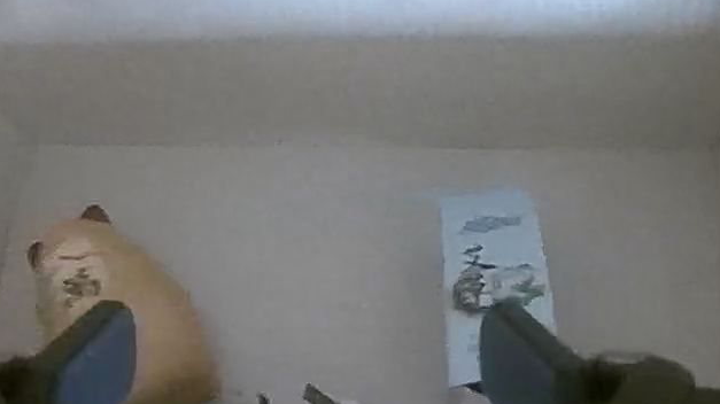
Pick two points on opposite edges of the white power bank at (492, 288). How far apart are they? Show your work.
Real size ≈ 3.0 cm
Endpoints: (444, 291), (549, 286)
Apparent size = √((549 − 444)² + (291 − 286)²) = 105 px
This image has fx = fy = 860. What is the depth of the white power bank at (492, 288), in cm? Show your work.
Depth = focal length × real size / apparent size = 860 × 3.0 / 105 = 24.6 cm
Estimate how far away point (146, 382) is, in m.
0.240
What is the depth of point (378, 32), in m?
0.267
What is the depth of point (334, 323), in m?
0.281
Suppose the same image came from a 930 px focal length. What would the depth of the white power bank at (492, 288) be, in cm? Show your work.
Depth = focal length × real size / apparent size = 930 × 3.0 / 105 = 26.6 cm
